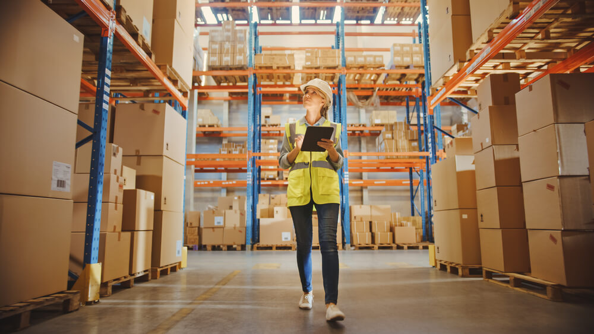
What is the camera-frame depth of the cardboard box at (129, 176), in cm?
421.1
